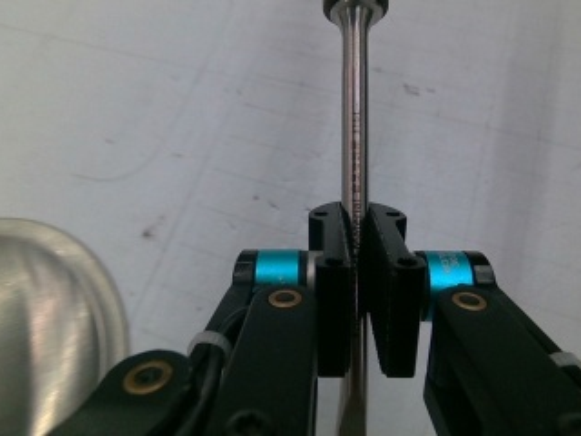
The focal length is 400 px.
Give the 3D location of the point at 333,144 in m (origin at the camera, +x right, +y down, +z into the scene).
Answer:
(0.021, -0.036, 0.192)

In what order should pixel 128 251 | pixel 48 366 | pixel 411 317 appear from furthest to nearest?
pixel 128 251, pixel 48 366, pixel 411 317

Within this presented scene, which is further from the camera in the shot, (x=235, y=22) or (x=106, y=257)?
(x=235, y=22)

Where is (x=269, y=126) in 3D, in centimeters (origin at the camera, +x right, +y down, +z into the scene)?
(-1.0, -4.6, 20.0)

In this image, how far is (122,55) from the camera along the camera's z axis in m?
0.229

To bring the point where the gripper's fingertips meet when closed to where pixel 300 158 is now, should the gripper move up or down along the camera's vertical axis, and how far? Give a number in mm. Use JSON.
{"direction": "up", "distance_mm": 36}

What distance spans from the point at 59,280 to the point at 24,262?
1.9 centimetres

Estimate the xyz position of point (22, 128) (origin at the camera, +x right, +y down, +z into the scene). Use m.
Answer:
(-0.141, -0.048, 0.216)

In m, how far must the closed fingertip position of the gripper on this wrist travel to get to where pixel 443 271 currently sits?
0.039

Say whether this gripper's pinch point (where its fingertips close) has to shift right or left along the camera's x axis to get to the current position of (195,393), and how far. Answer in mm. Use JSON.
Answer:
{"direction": "left", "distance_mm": 30}

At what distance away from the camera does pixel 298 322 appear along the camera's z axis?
6.3 centimetres

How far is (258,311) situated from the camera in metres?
0.066

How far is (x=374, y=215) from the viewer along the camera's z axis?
0.310ft

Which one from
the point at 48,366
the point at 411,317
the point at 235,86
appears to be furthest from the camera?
the point at 235,86

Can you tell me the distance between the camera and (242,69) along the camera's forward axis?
216 mm

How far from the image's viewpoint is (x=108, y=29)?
9.35 inches

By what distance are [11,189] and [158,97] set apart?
8.5cm

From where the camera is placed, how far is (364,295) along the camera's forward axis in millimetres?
93

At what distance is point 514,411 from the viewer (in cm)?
4.6

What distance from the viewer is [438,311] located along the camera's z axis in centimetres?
6.7

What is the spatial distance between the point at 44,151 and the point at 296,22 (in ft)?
0.497

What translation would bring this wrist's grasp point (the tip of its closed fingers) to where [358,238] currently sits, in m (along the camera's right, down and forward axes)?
(0.000, -0.002, -0.015)

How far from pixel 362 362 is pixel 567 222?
13.3 cm

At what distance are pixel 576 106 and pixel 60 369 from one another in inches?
10.24

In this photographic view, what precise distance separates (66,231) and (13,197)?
0.119 feet

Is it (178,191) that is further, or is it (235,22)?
(235,22)
